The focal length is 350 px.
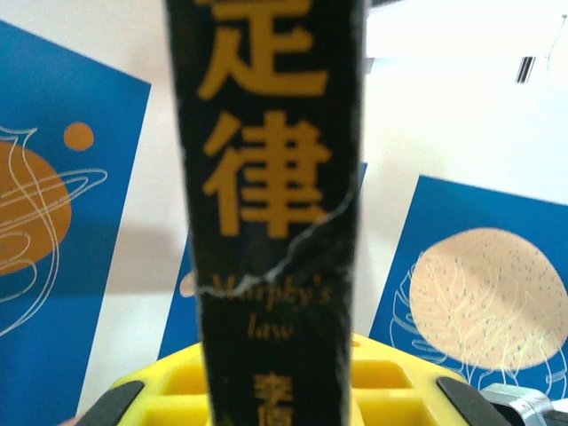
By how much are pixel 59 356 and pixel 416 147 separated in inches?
27.02

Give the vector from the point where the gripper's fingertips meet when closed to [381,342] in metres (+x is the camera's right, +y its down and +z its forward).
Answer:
(0.188, 0.220, 0.589)

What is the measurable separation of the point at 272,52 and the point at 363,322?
722 millimetres

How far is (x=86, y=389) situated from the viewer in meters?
0.530

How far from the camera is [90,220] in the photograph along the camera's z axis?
0.471m

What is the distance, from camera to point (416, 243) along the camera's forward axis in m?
0.661

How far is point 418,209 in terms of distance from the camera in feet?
2.182

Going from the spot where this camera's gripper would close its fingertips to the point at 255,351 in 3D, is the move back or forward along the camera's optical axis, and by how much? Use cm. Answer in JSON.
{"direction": "back", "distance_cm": 3.5}

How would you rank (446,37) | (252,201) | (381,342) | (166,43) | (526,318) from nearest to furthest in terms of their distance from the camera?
1. (252,201)
2. (166,43)
3. (526,318)
4. (381,342)
5. (446,37)

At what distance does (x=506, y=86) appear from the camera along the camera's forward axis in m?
0.593

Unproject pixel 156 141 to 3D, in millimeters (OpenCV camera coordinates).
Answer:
(-189, -105, 513)

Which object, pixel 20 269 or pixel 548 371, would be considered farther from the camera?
pixel 548 371

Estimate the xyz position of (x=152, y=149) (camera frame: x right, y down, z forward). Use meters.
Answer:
(-0.195, -0.093, 0.512)

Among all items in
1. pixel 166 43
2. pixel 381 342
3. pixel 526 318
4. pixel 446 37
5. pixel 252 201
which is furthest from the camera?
pixel 446 37

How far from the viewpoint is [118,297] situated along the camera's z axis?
53.2 cm

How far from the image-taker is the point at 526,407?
0.188m

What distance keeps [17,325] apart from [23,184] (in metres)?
0.181

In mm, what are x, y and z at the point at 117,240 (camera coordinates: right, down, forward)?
(-244, 42, 507)

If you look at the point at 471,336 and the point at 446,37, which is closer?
the point at 471,336

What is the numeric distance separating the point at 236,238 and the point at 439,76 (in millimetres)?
725

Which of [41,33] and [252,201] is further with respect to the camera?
[41,33]

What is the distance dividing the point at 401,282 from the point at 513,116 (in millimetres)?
349

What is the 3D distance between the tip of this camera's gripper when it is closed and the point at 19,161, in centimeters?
43.6

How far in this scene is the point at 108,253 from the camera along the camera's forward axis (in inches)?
19.76

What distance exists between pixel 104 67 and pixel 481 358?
0.719 meters

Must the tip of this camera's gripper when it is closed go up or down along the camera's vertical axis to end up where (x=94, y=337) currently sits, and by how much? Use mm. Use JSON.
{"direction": "down", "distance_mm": 153}

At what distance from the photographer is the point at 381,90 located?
725 mm
